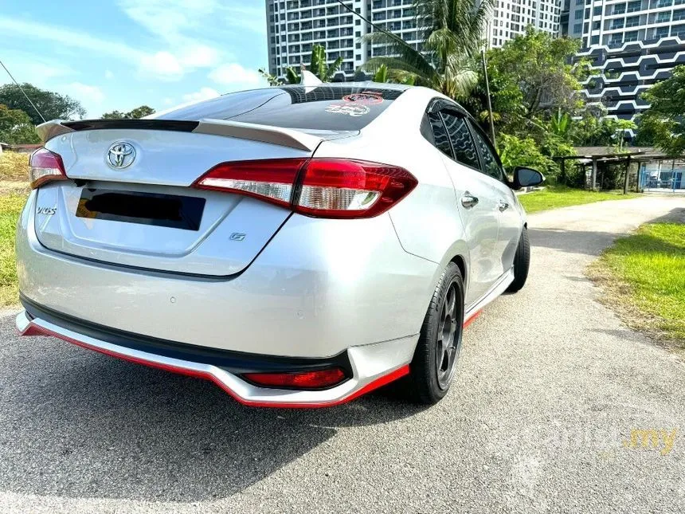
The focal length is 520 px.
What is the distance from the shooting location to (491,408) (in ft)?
8.66

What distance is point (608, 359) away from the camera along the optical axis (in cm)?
338

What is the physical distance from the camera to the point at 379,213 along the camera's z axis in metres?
1.93

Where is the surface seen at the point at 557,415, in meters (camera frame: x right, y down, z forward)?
(1.07, 0.79, 2.58)

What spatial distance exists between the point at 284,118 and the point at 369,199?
0.83m

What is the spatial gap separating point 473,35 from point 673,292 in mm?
21978

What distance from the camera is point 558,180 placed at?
35.4m

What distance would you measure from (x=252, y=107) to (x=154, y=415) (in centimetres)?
162

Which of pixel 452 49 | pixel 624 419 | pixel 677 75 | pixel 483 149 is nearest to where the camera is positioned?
pixel 624 419

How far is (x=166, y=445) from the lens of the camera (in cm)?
220

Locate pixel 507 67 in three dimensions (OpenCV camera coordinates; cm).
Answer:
(1248, -1431, 3903)

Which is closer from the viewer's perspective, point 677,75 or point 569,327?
point 569,327

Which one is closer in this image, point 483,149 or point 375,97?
point 375,97

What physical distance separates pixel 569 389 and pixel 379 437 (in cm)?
125

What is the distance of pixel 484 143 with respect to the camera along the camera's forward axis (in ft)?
13.0

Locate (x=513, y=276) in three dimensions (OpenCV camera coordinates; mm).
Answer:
(1442, 168, 4363)

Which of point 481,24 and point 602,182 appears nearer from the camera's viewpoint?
point 481,24

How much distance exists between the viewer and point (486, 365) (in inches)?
127

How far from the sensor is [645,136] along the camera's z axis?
11.1 m

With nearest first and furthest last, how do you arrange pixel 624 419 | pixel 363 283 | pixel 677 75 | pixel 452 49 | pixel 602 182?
1. pixel 363 283
2. pixel 624 419
3. pixel 677 75
4. pixel 452 49
5. pixel 602 182

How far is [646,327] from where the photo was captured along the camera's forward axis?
409 cm

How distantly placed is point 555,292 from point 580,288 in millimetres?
433

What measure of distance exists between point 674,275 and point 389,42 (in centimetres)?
2253
